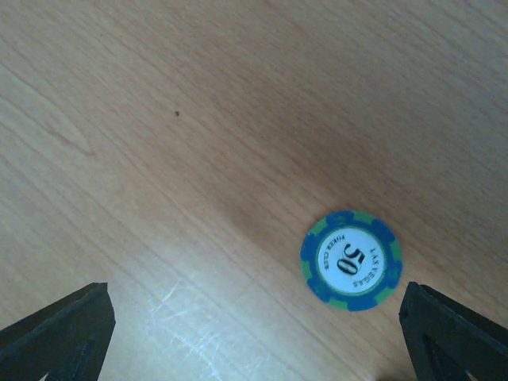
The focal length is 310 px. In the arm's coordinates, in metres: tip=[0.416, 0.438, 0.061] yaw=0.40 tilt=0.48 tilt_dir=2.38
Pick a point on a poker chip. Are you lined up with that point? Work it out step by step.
Poker chip: at (350, 254)
Where the gripper would land: (277, 266)
Gap right in the picture ≈ 0.030 m
Gap up in the picture ≈ 0.008 m
Picture right, in the arm's axes = (cos(yaw), sin(yaw)) = (cos(0.40), sin(0.40)) = (0.921, 0.389)
Picture up, in the arm's axes = (-sin(yaw), cos(yaw)) = (-0.389, 0.921)
Move = gap right × picture right + gap up × picture up = 0.030 × (0.921, 0.389) + 0.008 × (-0.389, 0.921) = (0.025, 0.019) m
Target = tip + move = (0.416, 0.438) + (0.025, 0.019) = (0.441, 0.457) m
Distance to move = √(0.025² + 0.019²) = 0.031 m
Lined up (within 0.02 m)? 0.031 ≥ 0.02, so no
